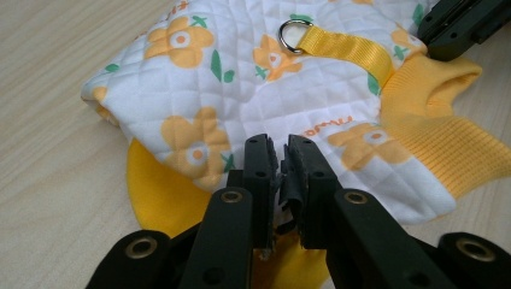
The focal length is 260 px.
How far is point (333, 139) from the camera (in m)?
0.100
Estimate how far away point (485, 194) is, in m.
0.137
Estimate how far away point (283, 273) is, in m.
0.093
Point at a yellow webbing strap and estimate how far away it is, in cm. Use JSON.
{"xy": [346, 51], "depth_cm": 12.5}
